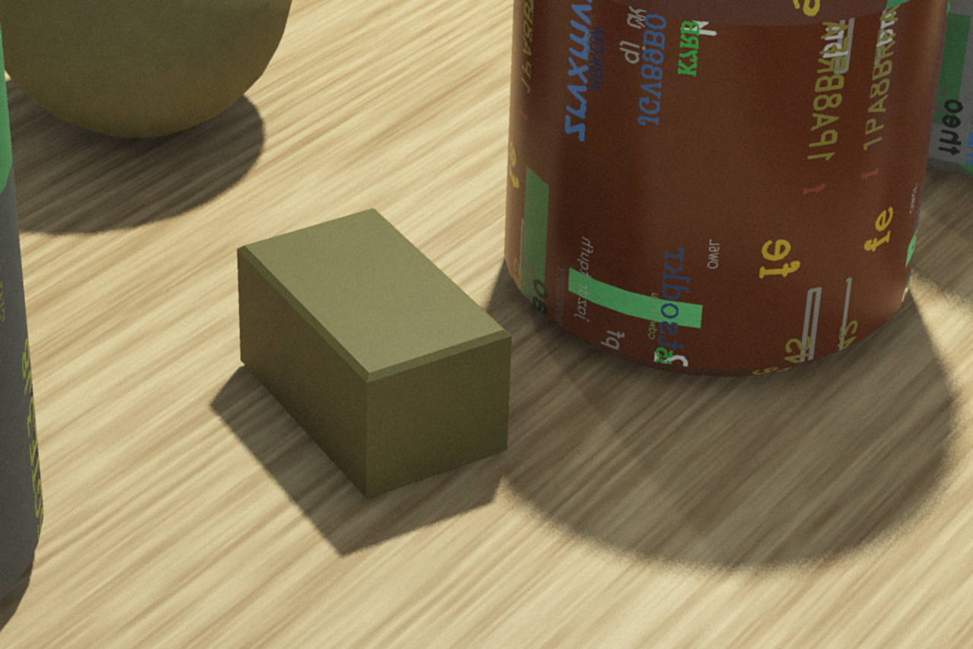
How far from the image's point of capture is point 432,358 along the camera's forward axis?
0.433 meters

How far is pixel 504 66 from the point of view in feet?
1.891

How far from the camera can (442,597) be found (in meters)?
0.421

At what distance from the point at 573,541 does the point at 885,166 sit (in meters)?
0.090

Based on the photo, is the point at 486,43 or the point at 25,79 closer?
the point at 25,79

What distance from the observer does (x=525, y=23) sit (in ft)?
1.506

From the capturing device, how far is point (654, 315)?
46.4cm

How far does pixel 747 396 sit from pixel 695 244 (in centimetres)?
3.5

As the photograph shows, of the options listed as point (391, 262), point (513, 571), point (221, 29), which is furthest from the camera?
point (221, 29)

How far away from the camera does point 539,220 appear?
0.473 meters

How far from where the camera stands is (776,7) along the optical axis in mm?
429

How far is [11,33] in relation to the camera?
513mm

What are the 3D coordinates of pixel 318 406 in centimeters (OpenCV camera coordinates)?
(-3.0, 1.5, 44.8)

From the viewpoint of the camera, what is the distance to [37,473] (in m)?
0.419

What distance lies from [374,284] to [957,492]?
4.33 inches

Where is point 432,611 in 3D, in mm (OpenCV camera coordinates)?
(-9, 47, 418)

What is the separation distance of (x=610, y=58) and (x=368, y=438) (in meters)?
0.078

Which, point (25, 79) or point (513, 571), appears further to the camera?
point (25, 79)

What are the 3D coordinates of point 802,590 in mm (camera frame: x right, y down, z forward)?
(53, 45, 426)

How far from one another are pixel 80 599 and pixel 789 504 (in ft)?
0.407

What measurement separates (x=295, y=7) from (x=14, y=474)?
220 millimetres

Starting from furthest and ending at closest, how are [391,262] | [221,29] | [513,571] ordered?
[221,29]
[391,262]
[513,571]

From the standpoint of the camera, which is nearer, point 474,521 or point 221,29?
point 474,521
